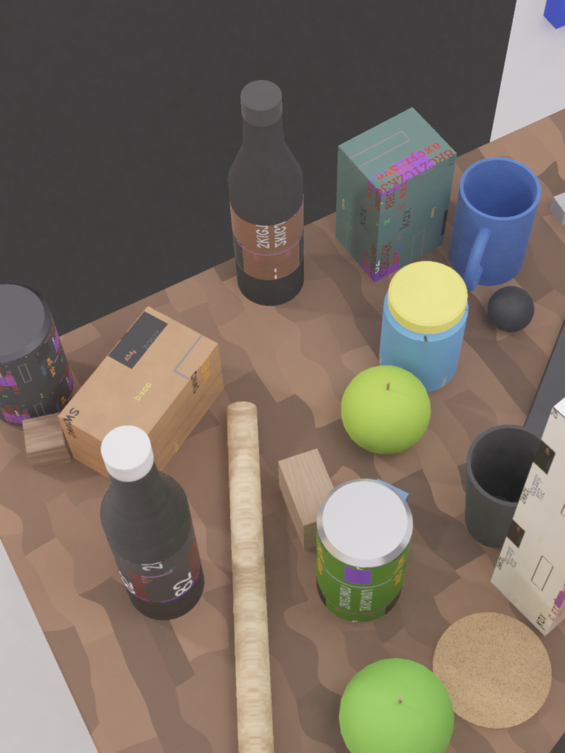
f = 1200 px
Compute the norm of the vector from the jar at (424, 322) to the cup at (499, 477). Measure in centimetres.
13.5 centimeters
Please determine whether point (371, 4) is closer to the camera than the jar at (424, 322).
No
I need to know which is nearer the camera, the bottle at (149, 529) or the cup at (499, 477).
The bottle
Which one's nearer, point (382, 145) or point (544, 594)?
Point (544, 594)
